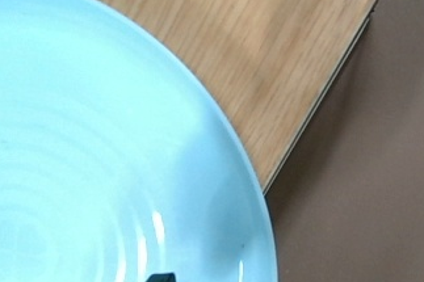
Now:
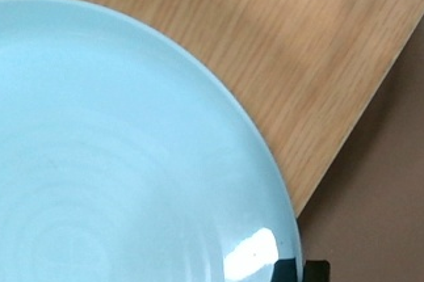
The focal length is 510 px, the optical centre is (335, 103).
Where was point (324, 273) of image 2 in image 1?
on the gripper
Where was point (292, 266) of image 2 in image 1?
on the gripper
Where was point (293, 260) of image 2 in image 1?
on the gripper
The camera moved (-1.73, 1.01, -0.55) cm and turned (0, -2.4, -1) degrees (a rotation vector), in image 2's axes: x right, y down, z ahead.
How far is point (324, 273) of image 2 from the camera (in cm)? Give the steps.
In image 1: it moves with the camera, so can't triangulate
Estimated depth ≈ 14.7 cm
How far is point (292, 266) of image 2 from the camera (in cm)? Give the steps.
In image 1: it moves with the camera, so can't triangulate
Estimated depth ≈ 15.3 cm
